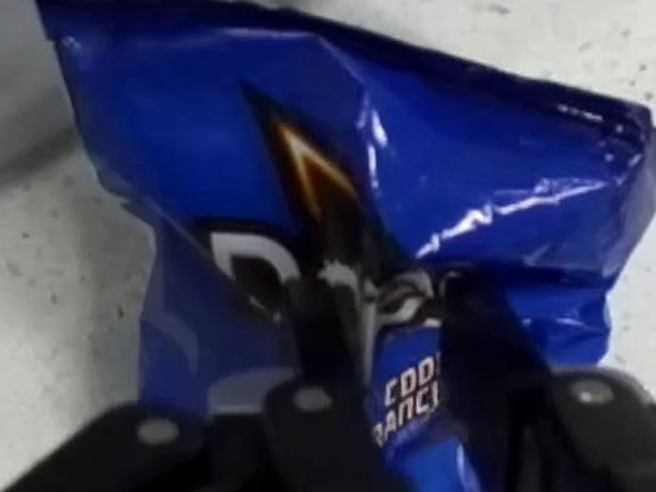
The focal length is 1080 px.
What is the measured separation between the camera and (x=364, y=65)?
0.540ft

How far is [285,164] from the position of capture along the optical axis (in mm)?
167

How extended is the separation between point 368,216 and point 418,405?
3.3 centimetres

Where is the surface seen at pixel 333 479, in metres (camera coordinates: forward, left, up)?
(0.106, 0.000, -0.023)

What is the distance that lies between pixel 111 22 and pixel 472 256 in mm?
67

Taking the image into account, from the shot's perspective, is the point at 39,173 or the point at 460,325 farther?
the point at 39,173

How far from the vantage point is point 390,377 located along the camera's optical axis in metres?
0.17

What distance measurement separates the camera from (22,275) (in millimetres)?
248

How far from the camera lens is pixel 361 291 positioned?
167mm

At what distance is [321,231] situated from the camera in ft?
0.55

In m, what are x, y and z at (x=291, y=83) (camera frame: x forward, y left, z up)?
(0.165, 0.006, 0.025)

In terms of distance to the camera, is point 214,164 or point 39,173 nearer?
point 214,164

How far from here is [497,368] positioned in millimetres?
146

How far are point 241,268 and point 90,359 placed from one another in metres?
0.10

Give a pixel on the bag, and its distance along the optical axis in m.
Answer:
(186,105), 0.166 m

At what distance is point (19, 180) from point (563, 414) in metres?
0.15

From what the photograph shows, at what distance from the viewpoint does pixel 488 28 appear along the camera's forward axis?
22.4 cm

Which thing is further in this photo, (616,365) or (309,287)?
(616,365)
